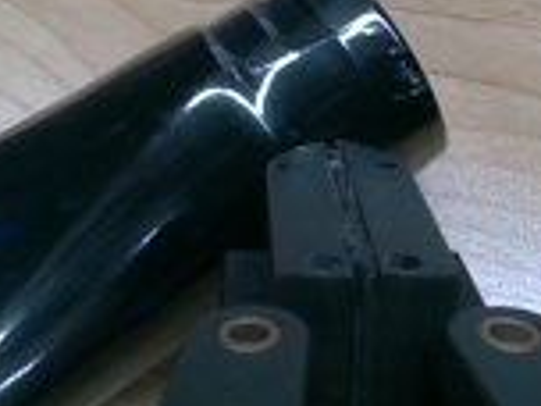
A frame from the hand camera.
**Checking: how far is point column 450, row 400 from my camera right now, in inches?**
2.8 inches.

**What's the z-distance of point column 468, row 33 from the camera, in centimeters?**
14.9 centimeters.

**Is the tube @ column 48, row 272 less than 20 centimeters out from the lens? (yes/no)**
Yes.

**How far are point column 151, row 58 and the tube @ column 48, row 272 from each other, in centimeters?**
3.4 centimeters.

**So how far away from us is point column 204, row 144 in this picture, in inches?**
3.8 inches.

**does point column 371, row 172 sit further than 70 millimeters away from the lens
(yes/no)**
Yes.

